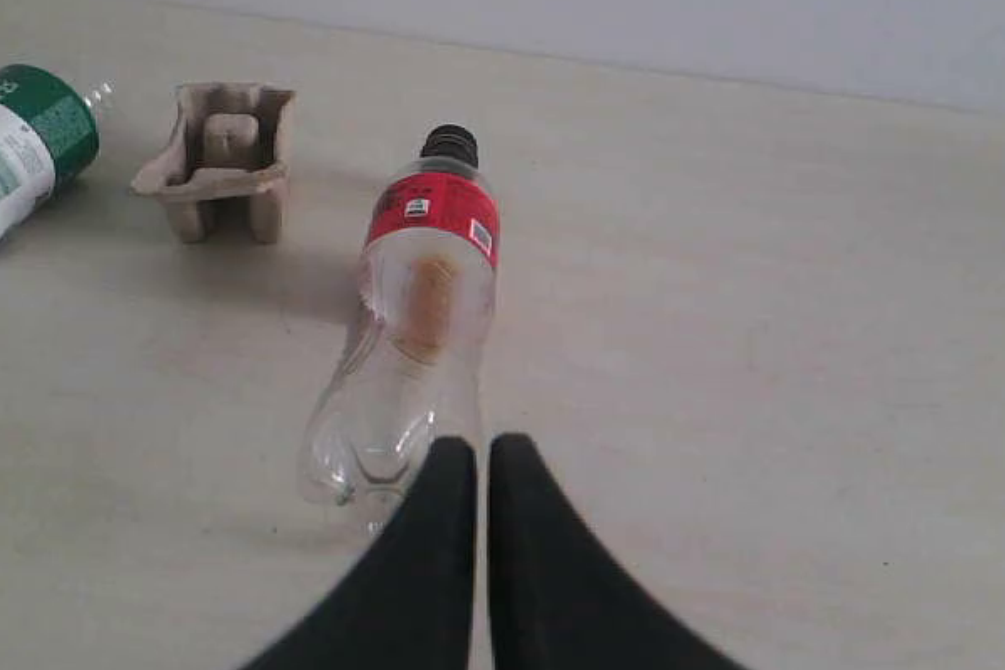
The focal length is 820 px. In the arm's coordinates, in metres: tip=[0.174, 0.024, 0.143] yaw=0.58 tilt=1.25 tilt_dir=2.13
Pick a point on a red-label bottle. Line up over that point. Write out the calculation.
Red-label bottle: pixel (416, 326)
Where the gripper would land: below the picture
Gap right in the picture ≈ -0.016 m
Gap up in the picture ≈ 0.192 m
Picture right, in the arm's axes = (cos(yaw), sin(yaw)) = (cos(0.58), sin(0.58)) = (0.836, 0.548)
Picture up, in the arm's axes = (-sin(yaw), cos(yaw)) = (-0.548, 0.836)
Move = gap right * picture right + gap up * picture up = -0.016 * (0.836, 0.548) + 0.192 * (-0.548, 0.836) = (-0.119, 0.152) m
Goal = tip + move = (0.174, 0.024) + (-0.119, 0.152) = (0.055, 0.176) m
Distance to move = sqrt((-0.119)^2 + 0.152^2) = 0.193 m
Lined up before moving (within 0.02 m)? 0.193 >= 0.02, so no
